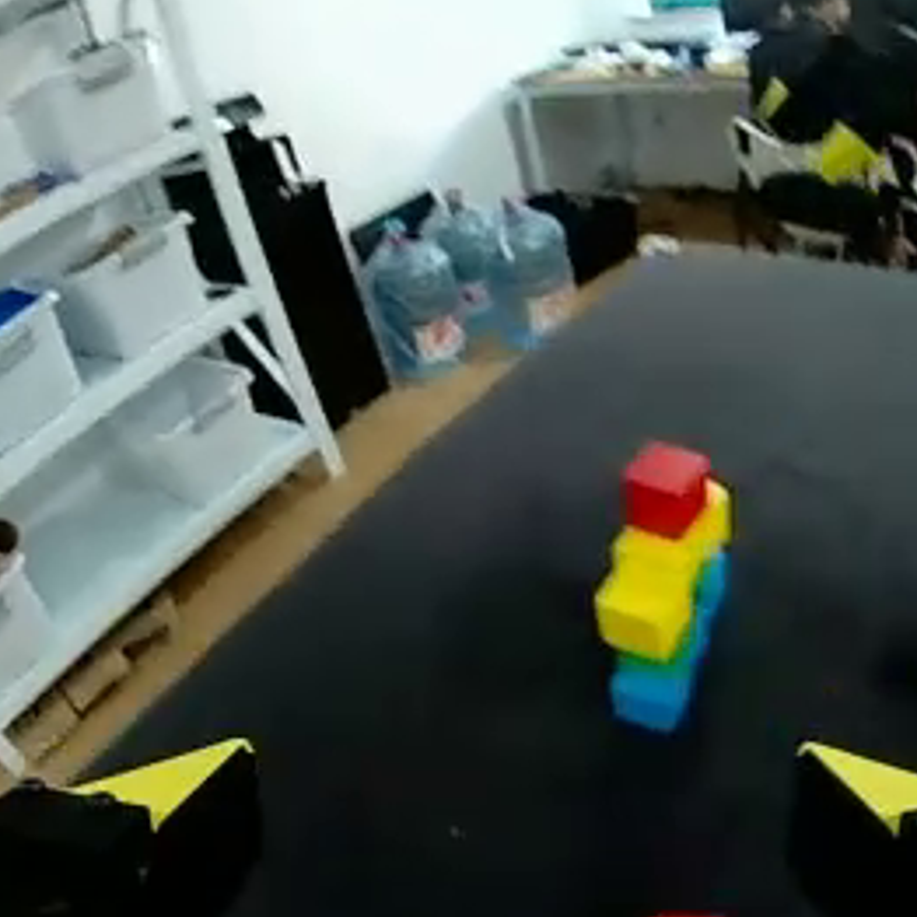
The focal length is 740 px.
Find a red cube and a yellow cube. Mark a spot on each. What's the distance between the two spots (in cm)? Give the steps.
Red cube: pixel (670, 477), depth ~ 32.7 cm
Yellow cube: pixel (645, 607), depth ~ 31.0 cm
Gap in the image plane ~ 5.7 cm
Depth gap = 32.7 - 31.0 = 1.7 cm
Total distance = sqrt(gap in the image plane**2 + depth gap**2) = sqrt(5.7**2 + 1.7**2) = 5.9 cm
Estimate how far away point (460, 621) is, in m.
0.439
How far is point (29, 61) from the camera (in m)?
1.273
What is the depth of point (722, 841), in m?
0.298
